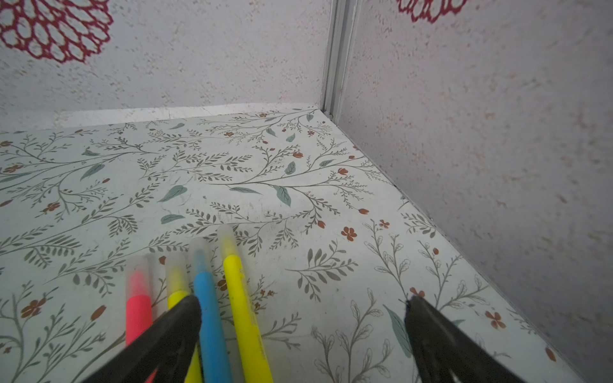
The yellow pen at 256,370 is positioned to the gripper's left.
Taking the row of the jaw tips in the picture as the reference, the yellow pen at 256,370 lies below it.
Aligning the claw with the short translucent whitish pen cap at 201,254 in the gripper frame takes 0.095 meters left and 0.056 meters down.
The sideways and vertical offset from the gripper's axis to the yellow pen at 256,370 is 0.029 meters left and 0.069 meters down.
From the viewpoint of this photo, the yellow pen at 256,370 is 0.134 meters away.
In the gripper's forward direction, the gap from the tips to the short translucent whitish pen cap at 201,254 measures 0.091 meters.
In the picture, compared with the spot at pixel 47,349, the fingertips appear higher.
